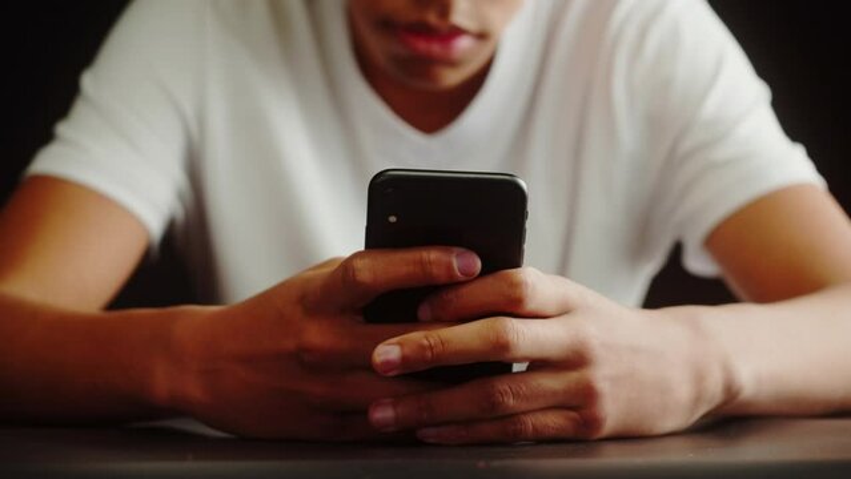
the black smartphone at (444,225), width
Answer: 7.1 cm
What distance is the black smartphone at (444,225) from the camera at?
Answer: 83.0 cm
